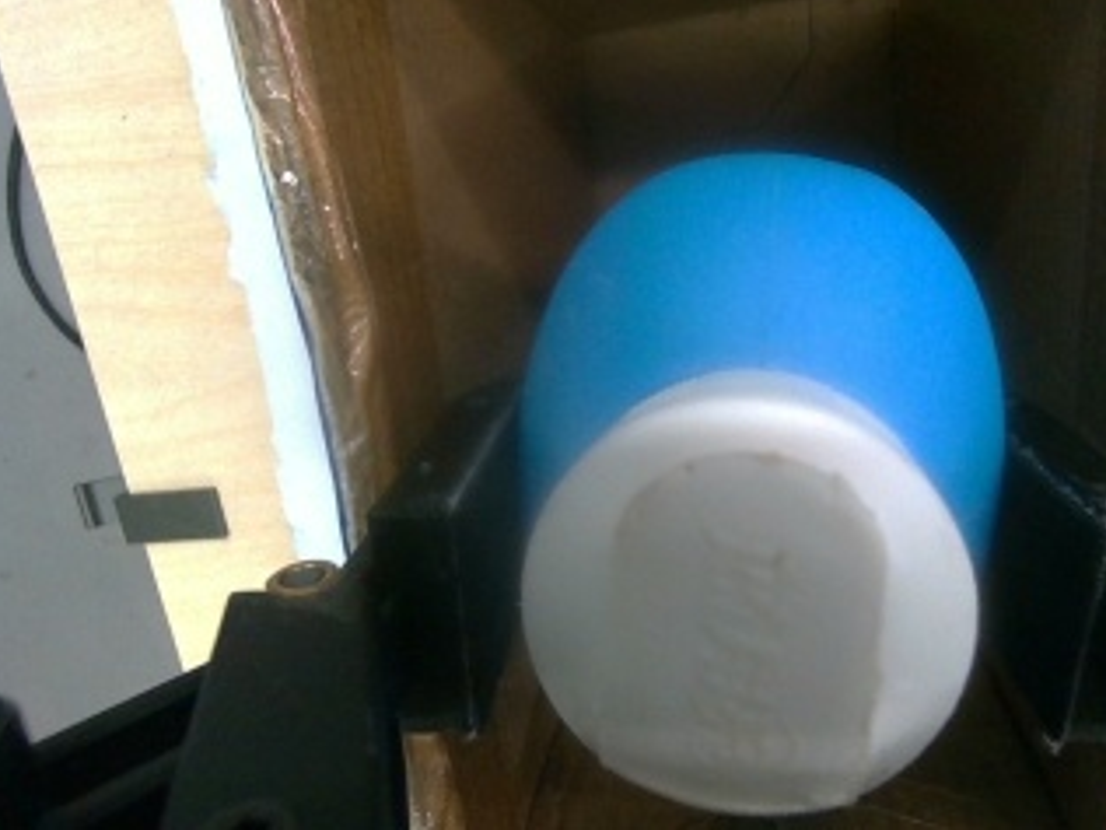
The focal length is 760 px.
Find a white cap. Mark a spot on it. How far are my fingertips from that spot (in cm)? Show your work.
Where the fingertips would meet: pixel (726, 460), depth ≈ 11.4 cm
White cap: pixel (750, 583), depth ≈ 6.7 cm
Ahead = object depth - fingertip depth = 6.7 - 11.4 = -4.7 cm
Right of the fingertips ≈ -0.2 cm
Down from the fingertips ≈ 0.8 cm
Distance = √(ahead² + right² + down²) = √((-4.7)² + (-0.2)² + 0.8²) = 4.8 cm
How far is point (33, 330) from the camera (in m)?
0.96
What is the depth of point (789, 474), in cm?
6.5
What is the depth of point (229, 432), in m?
0.28
